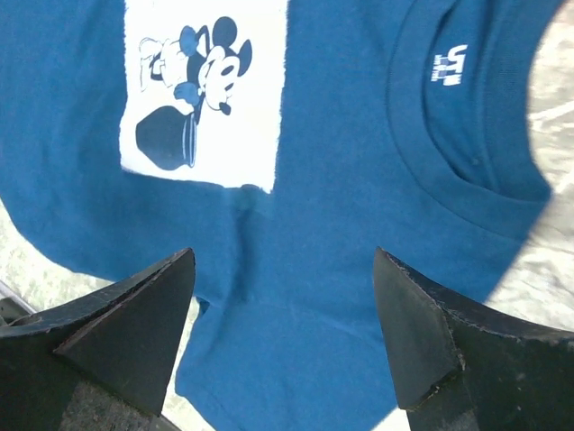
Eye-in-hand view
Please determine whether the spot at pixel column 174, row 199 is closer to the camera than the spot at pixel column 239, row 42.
no

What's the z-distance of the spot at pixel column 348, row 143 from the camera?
The depth is 244 mm.

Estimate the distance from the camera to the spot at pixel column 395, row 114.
It's 224 mm away.

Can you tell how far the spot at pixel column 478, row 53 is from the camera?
Around 198 mm.

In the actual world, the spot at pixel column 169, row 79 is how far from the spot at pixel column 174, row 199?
Looks like 108 mm.

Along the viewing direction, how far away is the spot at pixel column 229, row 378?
Looks like 329 mm.

